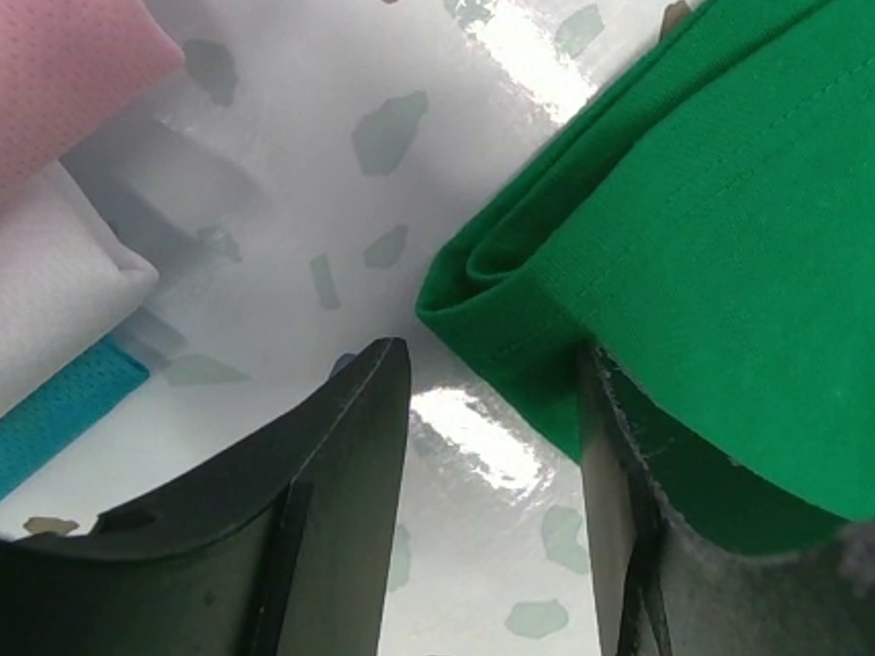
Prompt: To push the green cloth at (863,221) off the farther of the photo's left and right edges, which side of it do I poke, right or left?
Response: right

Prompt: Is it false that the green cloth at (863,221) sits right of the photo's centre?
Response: no

